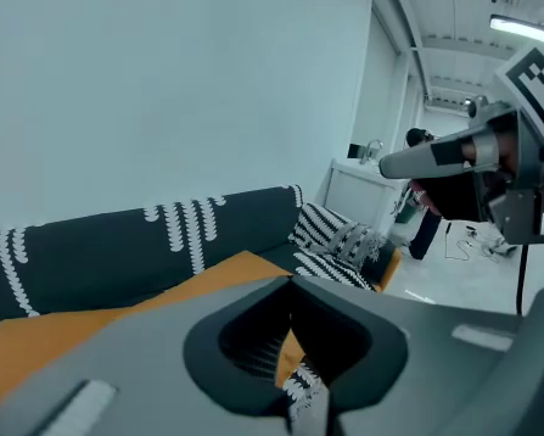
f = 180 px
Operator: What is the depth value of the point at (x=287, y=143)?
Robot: About 91 cm from the camera.
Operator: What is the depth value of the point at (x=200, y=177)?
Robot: About 67 cm from the camera.
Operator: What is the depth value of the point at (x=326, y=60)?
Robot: About 85 cm from the camera.
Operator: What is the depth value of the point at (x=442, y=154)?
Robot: About 10 cm from the camera.
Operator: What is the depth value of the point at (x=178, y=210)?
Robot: About 61 cm from the camera.
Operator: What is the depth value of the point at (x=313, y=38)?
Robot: About 71 cm from the camera.
